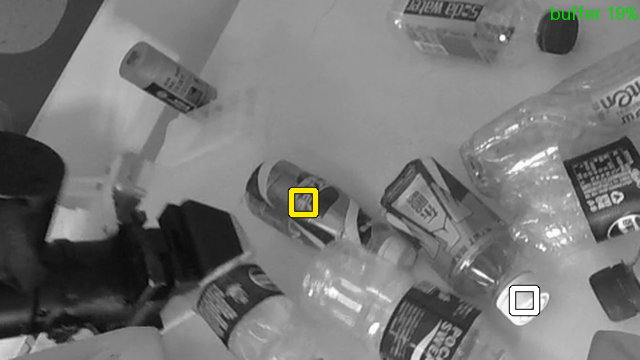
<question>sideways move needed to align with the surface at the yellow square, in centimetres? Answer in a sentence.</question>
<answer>My estimate is 6.0 centimeters to the left.</answer>
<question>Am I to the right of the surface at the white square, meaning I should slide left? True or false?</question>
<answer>false</answer>
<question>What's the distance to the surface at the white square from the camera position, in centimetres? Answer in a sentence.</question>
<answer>It's 32.0 centimeters away.</answer>
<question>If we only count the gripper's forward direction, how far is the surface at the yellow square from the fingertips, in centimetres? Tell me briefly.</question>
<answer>About 30.8 centimeters, forward only.</answer>
